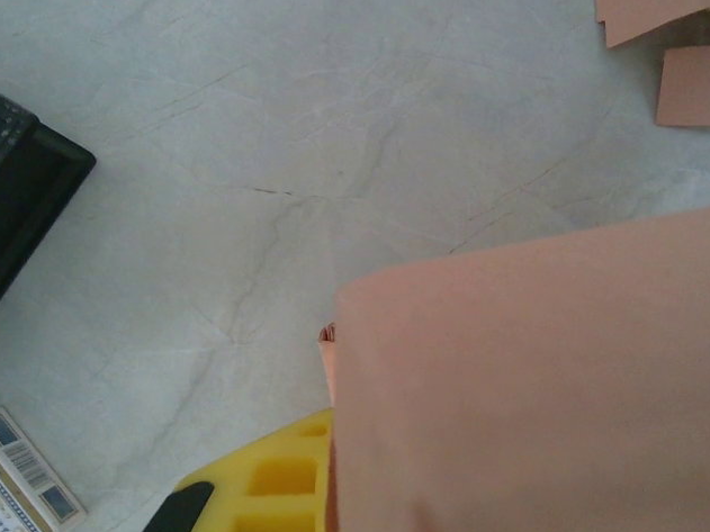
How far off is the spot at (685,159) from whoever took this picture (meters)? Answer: 0.211 m.
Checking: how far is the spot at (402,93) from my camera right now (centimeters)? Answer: 20.9 cm.
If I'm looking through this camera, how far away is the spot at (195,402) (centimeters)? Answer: 18.7 cm.
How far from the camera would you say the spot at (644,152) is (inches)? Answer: 8.3 in.
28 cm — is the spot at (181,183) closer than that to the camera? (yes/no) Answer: Yes.
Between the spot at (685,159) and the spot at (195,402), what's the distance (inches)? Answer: 9.9 in.
